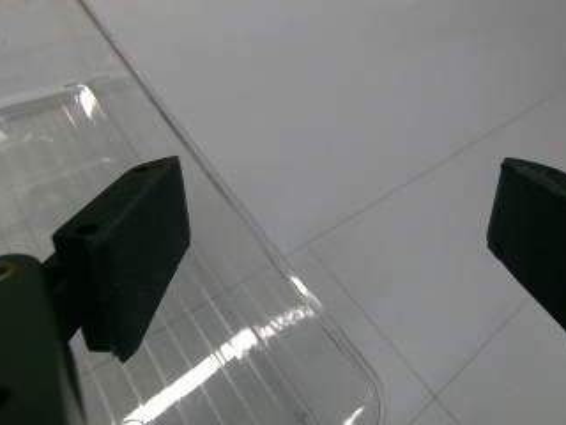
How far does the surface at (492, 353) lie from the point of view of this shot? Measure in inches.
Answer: About 6.5 inches
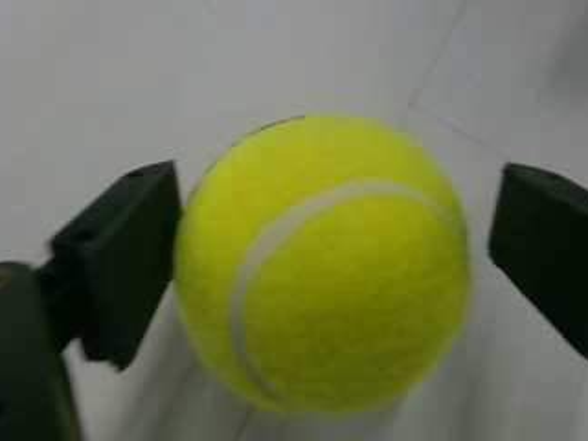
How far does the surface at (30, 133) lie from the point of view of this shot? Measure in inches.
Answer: About 5.0 inches
